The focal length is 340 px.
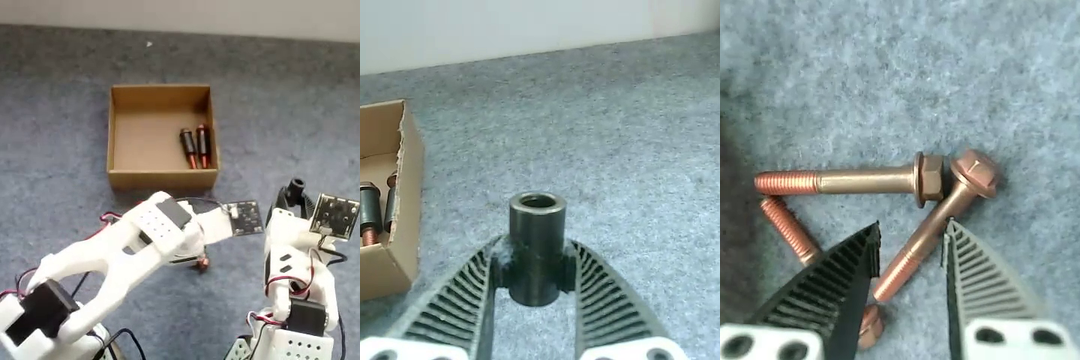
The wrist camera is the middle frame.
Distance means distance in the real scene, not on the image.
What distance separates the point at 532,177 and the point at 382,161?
14.1 cm

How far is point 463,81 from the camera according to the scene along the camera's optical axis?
0.401m

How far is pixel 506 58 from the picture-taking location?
1.412ft

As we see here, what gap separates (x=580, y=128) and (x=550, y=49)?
164mm

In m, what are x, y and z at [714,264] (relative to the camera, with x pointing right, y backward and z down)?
(0.115, -0.218, 0.055)

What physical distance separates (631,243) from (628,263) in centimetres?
1.6

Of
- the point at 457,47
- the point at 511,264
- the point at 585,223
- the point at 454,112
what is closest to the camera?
the point at 511,264

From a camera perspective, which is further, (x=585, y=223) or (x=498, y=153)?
(x=498, y=153)

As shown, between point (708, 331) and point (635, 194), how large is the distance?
107 mm

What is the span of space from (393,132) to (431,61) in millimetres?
161

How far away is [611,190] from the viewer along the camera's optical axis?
0.269m

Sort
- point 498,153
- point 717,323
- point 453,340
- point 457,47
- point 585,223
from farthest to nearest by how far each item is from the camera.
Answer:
point 457,47 > point 498,153 > point 585,223 > point 717,323 > point 453,340

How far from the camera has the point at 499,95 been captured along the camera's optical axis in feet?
1.234

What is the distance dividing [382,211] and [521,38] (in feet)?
0.878

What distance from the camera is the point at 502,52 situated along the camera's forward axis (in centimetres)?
43.1

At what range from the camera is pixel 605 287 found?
95 mm

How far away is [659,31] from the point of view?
43.3 centimetres

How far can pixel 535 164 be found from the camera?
11.67 inches

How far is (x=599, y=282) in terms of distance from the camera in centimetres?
9.7

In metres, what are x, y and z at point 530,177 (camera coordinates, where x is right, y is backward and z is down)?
(-0.008, -0.286, -0.002)

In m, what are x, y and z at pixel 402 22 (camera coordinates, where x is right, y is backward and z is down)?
(-0.156, -0.393, -0.179)

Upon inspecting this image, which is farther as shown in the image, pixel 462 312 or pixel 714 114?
pixel 714 114
